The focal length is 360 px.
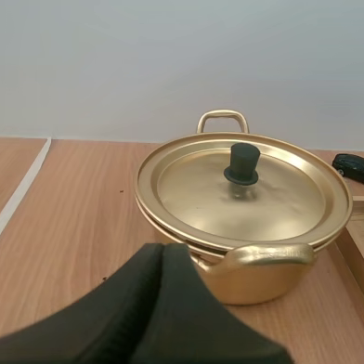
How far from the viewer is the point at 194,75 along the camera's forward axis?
44.7 cm

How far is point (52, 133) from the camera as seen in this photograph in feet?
1.611

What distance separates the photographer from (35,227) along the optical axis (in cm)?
34.4

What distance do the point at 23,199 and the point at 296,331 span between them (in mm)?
285

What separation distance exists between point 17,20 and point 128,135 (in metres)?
0.184

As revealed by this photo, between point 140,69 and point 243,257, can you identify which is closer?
point 243,257

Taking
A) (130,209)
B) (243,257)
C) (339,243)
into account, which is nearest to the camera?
(243,257)

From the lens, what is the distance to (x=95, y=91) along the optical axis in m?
0.459

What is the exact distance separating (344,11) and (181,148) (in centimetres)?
26.3

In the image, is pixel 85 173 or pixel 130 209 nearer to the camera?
pixel 130 209

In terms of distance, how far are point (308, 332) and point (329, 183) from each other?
11.7 cm

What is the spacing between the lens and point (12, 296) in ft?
0.912

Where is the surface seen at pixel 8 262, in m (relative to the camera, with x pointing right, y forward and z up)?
(-0.142, 0.307, -0.066)

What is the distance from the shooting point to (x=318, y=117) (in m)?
0.480

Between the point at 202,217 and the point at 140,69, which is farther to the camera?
the point at 140,69

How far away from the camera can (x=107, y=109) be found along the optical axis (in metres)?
0.472

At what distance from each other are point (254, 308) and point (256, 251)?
0.320 ft

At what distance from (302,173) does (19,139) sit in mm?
369

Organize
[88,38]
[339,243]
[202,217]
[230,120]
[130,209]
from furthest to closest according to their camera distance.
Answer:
[230,120] > [88,38] > [130,209] > [339,243] > [202,217]

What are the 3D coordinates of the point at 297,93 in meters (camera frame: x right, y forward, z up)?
(0.152, 0.460, 0.116)

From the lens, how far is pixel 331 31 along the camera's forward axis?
16.36 inches

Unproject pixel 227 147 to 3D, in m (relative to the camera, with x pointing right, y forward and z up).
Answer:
(0.045, 0.350, 0.034)

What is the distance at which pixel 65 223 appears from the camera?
13.79 inches
